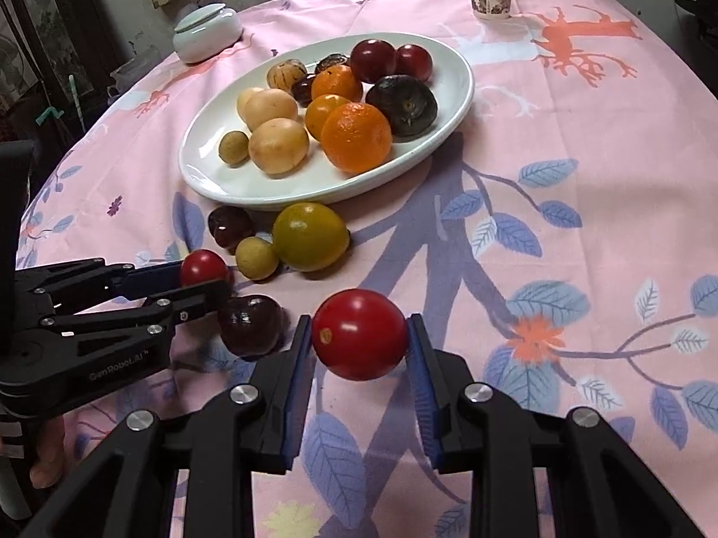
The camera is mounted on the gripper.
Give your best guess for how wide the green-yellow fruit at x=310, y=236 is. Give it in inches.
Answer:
Something like 1.6 inches.
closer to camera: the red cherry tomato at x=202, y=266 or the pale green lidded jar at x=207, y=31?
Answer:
The closer one is the red cherry tomato.
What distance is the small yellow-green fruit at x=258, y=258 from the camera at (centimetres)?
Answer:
Its depth is about 20.3 centimetres.
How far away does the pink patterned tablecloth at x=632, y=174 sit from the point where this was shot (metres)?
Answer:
Close to 0.183 metres.
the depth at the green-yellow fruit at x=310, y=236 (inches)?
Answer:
Maybe 7.5 inches.
